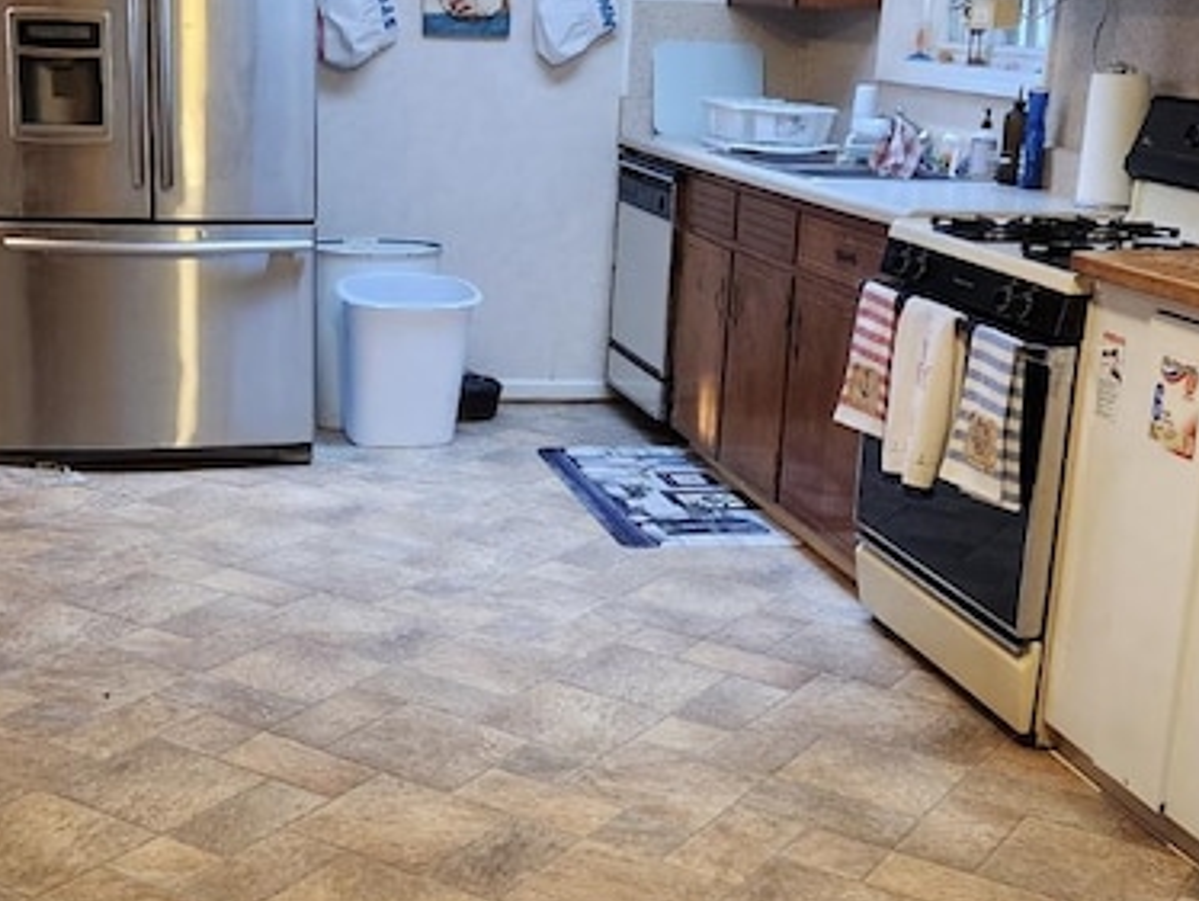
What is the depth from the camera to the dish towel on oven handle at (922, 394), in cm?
361.7
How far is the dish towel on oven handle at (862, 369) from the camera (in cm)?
387.1
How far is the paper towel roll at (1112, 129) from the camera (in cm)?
402.7
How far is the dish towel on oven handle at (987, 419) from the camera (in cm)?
334.6
